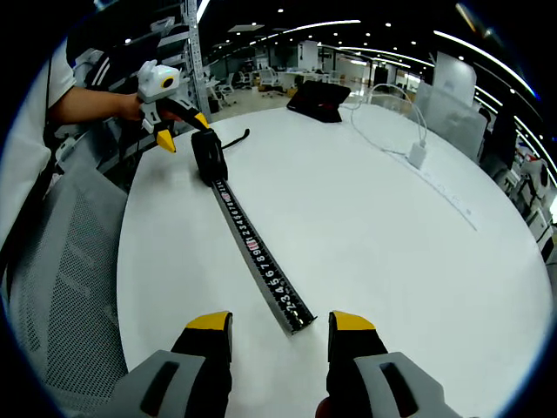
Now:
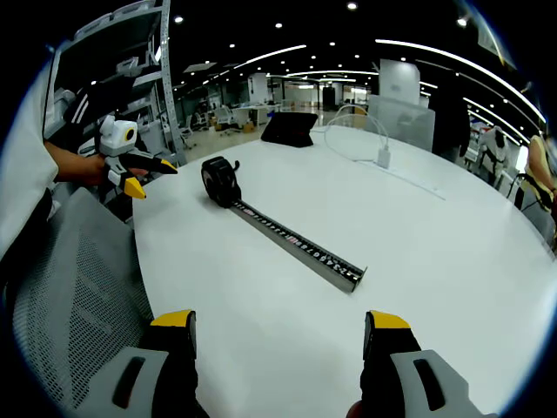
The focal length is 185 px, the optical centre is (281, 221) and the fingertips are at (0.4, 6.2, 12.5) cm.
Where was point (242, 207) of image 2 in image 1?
[222, 189]
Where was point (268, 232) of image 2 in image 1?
[233, 226]
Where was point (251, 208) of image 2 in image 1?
[230, 192]
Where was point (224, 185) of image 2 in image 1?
[212, 159]
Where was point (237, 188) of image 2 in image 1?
[223, 165]
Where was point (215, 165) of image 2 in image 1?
[206, 136]
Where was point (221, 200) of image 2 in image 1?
[206, 177]
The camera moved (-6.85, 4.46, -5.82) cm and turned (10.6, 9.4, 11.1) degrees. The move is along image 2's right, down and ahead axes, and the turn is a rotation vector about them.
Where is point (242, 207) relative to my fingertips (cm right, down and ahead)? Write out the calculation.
In image 1: (222, 189)
Lens distortion: small
With the camera's turn undone = (222, 189) rotated by (-10.6, -9.4, -11.1) degrees = (185, 238)
Parallax in x = 185 − 242 = -57 px
Pixels from centre = 185 − 281 = -96 px
Depth = (focal length × move right − pixels from centre × move ahead) / parallax = (185 × (-6.85) − (-96) × (-5.82)) / (-57) = (-1267.25 − 558.72) / (-57) = -1825.97 / (-57) = 32.0 cm
Right of the camera = (x − centre x) × depth / focal length = (242 − 281) × 32.0 / 185 = -6.7 cm
Down from the camera = (y − centre y) × depth / focal length = (207 − 221) × 32.0 / 185 = -2.4 cm
Offset = (right, down, depth) − fingertips = (-6.7, -2.4, 32.0) − (0.4, 6.2, 12.5) = (-7.1, -8.6, 19.5) cm
Between the fingers? no
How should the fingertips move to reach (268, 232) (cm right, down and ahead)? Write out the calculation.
In image 1: (233, 226)
Lens distortion: small
With the camera's turn undone = (233, 226) rotated by (-10.6, -9.4, -11.1) degrees = (203, 275)
Parallax in x = 203 − 268 = -65 px
Pixels from centre = 203 − 281 = -78 px
Depth = (focal length × move right − pixels from centre × move ahead) / parallax = (185 × (-6.85) − (-78) × (-5.82)) / (-65) = (-1267.25 − 453.96) / (-65) = -1721.21 / (-65) = 26.5 cm
Right of the camera = (x − centre x) × depth / focal length = (268 − 281) × 26.5 / 185 = -1.9 cm
Down from the camera = (y − centre y) × depth / focal length = (232 − 221) × 26.5 / 185 = 1.6 cm
Offset = (right, down, depth) − fingertips = (-1.9, 1.6, 26.5) − (0.4, 6.2, 12.5) = (-2.3, -4.6, 14.0) cm
Between the fingers? no
